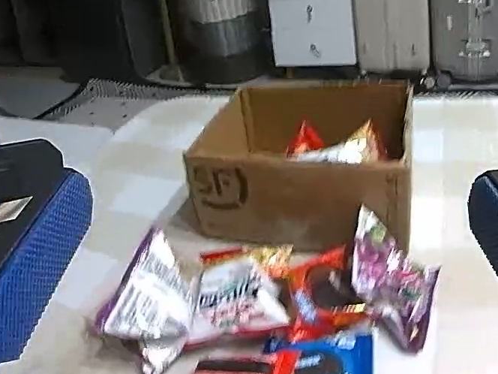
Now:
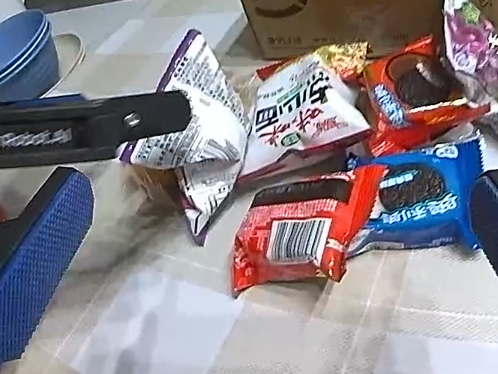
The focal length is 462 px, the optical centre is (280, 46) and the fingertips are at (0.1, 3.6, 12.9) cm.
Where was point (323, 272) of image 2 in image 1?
out of view
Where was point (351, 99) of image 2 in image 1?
[276, 294]
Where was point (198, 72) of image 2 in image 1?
[158, 264]
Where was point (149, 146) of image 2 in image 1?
[119, 319]
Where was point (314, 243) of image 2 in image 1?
out of view
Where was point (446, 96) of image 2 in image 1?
[349, 302]
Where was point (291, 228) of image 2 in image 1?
out of view
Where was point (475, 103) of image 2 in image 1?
[372, 308]
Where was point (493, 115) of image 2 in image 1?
[386, 315]
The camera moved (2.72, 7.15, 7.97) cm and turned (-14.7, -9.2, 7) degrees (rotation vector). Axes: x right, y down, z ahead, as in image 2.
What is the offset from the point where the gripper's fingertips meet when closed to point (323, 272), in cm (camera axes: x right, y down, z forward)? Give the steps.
Same point in image 1: out of view, so can't triangulate
Depth: about 19.5 cm
Right of the camera: about 2.0 cm
Down from the camera: about 10.4 cm
Offset = (right, down, depth) - fingertips = (2.0, 10.4, 19.5) - (0.1, 3.6, 12.9) = (1.9, 6.8, 6.6) cm
Between the fingers? no
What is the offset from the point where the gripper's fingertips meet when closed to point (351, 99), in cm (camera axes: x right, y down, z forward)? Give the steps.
Same point in image 1: (276, 294)
Lens distortion: too large to triangulate
Depth: about 27.3 cm
Right of the camera = (x - centre x) * depth / focal length = (351 - 280) * 27.3 / 462 = 4.2 cm
Down from the camera = (y - centre y) * depth / focal length = (99 - 46) * 27.3 / 462 = 3.1 cm
Offset = (right, down, depth) - fingertips = (4.2, 3.1, 27.3) - (0.1, 3.6, 12.9) = (4.1, -0.5, 14.4) cm
Between the fingers? no
